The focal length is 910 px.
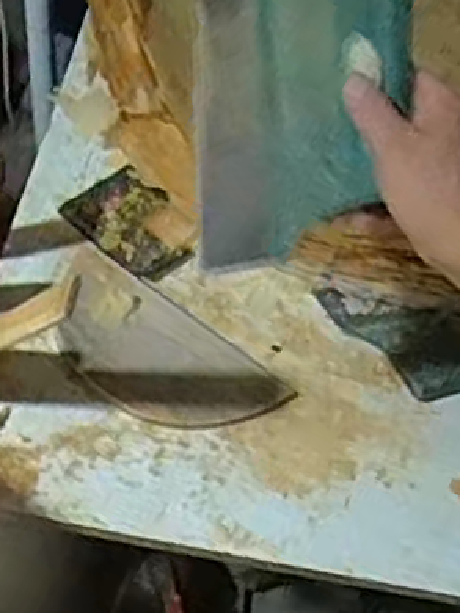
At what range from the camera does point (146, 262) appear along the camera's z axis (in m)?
0.78

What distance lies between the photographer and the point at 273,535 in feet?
2.13

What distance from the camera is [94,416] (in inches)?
26.71

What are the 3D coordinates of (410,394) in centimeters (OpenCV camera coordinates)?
(14.3, 7.0, 73.4)

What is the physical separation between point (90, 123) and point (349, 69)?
1.274 feet

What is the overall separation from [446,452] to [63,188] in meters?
0.40

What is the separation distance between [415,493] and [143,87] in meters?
0.42

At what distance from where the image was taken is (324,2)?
0.53 meters

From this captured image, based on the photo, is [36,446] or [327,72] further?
[36,446]

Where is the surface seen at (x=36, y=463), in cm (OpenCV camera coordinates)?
(-13.8, 11.2, 64.5)

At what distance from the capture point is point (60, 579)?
1.05 meters

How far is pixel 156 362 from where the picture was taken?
0.70 metres

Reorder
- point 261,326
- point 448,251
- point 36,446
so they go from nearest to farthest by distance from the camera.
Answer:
point 448,251, point 36,446, point 261,326

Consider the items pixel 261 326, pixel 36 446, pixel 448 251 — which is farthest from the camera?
pixel 261 326

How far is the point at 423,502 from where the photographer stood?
68.0 centimetres

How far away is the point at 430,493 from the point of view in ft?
2.25

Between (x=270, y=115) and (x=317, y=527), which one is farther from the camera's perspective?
(x=317, y=527)

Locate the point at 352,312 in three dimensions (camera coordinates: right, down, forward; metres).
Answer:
(0.105, 0.005, 0.794)

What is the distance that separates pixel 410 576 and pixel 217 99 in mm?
356

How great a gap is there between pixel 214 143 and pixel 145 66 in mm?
340

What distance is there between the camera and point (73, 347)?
0.71m

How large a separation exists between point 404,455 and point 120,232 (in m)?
0.30

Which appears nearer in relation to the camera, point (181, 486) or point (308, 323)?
point (181, 486)
